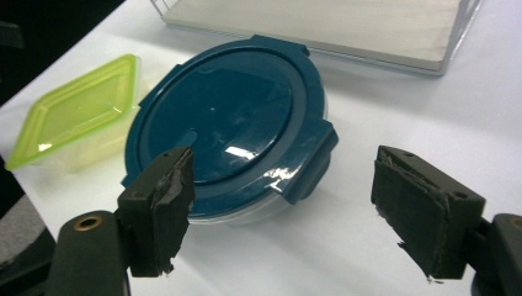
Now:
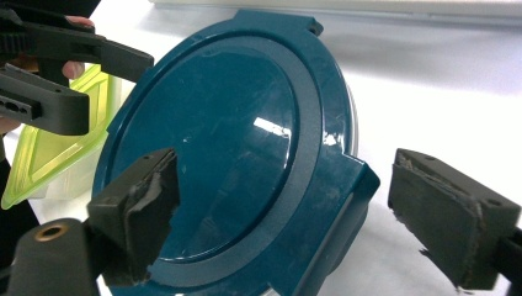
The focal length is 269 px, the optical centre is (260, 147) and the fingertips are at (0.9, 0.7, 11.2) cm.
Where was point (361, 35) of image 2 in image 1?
[331, 67]
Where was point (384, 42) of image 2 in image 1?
[346, 74]
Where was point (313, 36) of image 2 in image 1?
[305, 56]
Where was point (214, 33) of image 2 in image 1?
[234, 46]
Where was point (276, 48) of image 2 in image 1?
[279, 61]
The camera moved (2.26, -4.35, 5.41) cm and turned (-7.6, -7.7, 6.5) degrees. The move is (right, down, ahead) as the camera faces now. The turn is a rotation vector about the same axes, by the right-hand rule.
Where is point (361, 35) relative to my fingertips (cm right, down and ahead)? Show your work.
In image 1: (331, 67)
Lens distortion: small
Corrected for the turn = (331, 67) rotated by (7.6, 7.7, -6.5) degrees = (364, 11)
Shift in y = 11 - 35 = -24 px
Pixels from centre = 11 - 147 = -136 px
Depth = (focal length * move down - pixels from centre * move ahead) / shift = (269 * (-4.35) - (-136) * 5.41) / (-24) = (-1170.15 - (-735.76)) / (-24) = -434.39 / (-24) = 18.1 cm
Right of the camera = (x - centre x) * depth / focal length = (361 - 260) * 18.1 / 269 = 6.8 cm
Down from the camera = (y - centre y) * depth / focal length = (35 - 147) * 18.1 / 269 = -7.5 cm
From the fingertips = (right, down, depth) - fingertips = (6.8, -7.5, 18.1) - (0.9, 0.7, 11.2) = (5.9, -8.2, 6.9) cm
Between the fingers? no
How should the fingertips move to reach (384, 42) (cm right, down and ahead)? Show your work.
In image 1: (346, 74)
Lens distortion: small
Corrected for the turn = (346, 74) rotated by (7.6, 7.7, -6.5) degrees = (381, 16)
Shift in y = 16 - 42 = -26 px
Pixels from centre = 16 - 147 = -131 px
Depth = (focal length * move down - pixels from centre * move ahead) / shift = (269 * (-4.35) - (-131) * 5.41) / (-26) = (-1170.15 - (-708.71)) / (-26) = -461.44 / (-26) = 17.7 cm
Right of the camera ~ 8.3 cm
Down from the camera ~ -7.0 cm
From the fingertips = (right, down, depth) - fingertips = (8.3, -7.0, 17.7) - (0.9, 0.7, 11.2) = (7.4, -7.7, 6.5) cm
Between the fingers? no
